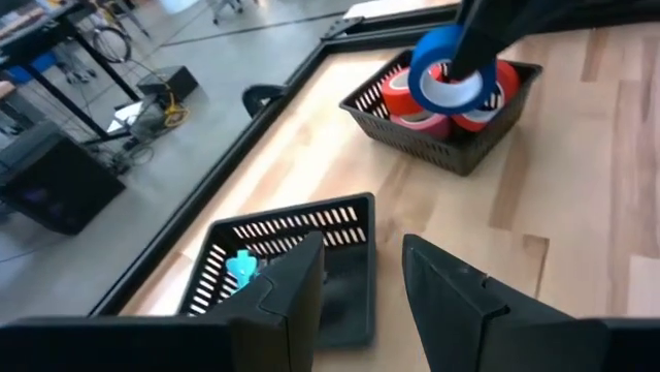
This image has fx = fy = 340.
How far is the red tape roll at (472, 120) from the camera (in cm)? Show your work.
Physical size ≈ 6.7 cm
Edges: (465, 128), (514, 68)
Size in the image = √((514 - 465)² + (128 - 68)²) = 77 px
Distance = focal length × physical size / size in the image = 340 × 6.7 / 77 = 29.6 cm
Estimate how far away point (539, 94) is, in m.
0.328
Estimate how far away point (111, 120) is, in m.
2.870
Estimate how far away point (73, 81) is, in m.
3.234
